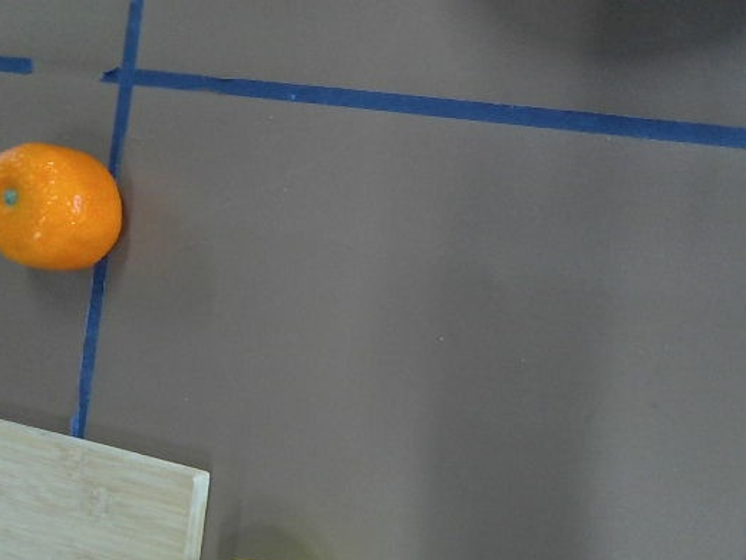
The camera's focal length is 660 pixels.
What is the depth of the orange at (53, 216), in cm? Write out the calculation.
Real span ≈ 7.0 cm
Edge pixels: (53, 145), (53, 269)
Apparent span = 269 − 145 = 124 px
Distance = focal length × real span / apparent span = 660 × 7.0 / 124 = 37.3 cm
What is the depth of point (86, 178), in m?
0.378
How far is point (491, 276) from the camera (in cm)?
36.1
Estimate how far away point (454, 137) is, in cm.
36.3
